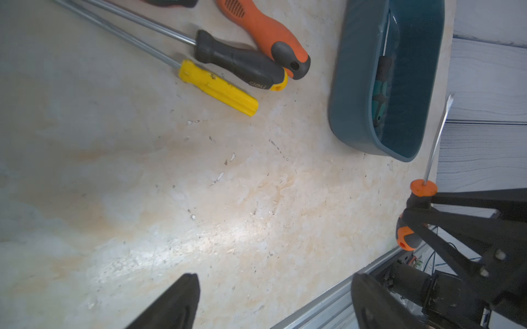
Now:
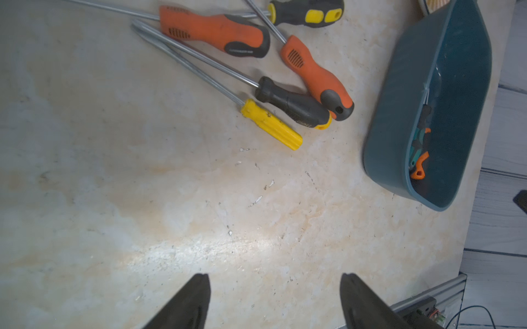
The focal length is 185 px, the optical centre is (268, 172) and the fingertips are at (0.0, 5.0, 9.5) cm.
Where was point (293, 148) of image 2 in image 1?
[249, 114]
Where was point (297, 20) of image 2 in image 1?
out of view
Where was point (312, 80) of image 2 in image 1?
[259, 32]
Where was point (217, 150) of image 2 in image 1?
[158, 125]
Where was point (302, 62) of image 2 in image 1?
[243, 11]
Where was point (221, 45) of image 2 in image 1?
out of view
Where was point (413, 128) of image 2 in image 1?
[372, 77]
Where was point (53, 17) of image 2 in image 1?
out of view
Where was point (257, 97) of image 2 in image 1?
[197, 58]
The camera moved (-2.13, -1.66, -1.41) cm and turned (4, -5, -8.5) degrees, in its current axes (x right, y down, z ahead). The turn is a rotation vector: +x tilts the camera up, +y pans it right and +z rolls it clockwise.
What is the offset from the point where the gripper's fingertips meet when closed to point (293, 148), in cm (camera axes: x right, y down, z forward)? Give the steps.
Same point in image 1: (249, 114)
Lens distortion: small, but non-square pixels can throw off triangulation
Depth by eye ≈ 19.2 cm
Right of the camera = (x - centre x) × depth / focal length = (293 - 268) × 19.2 / 185 = 2.6 cm
Down from the camera = (y - centre y) × depth / focal length = (148 - 172) × 19.2 / 185 = -2.5 cm
From the fingertips = (right, down, depth) - fingertips = (2.6, -2.5, 19.2) - (0.0, 5.0, 9.5) = (2.6, -7.5, 9.7) cm
Would closing now pinch that exact spot? no
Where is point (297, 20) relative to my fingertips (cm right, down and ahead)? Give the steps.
Same point in image 1: out of view, so can't triangulate
Depth by eye ≈ 17.8 cm
Right of the camera ≈ 2.7 cm
Down from the camera ≈ -13.8 cm
From the fingertips = (right, down, depth) - fingertips = (2.7, -13.8, 17.8) - (0.0, 5.0, 9.5) = (2.7, -18.8, 8.3) cm
Would closing now pinch that exact spot? no
